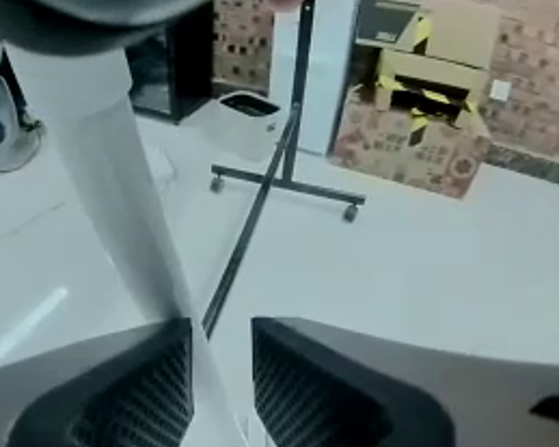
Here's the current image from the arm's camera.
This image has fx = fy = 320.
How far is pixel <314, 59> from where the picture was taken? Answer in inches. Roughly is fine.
That's 48in.
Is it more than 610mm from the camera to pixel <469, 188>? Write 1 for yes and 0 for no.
1
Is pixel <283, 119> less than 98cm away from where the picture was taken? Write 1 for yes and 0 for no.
0
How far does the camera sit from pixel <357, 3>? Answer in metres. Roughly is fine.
That's 1.07m.
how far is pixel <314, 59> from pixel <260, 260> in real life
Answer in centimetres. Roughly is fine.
roughly 83cm
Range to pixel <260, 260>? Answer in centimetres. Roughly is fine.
107cm.
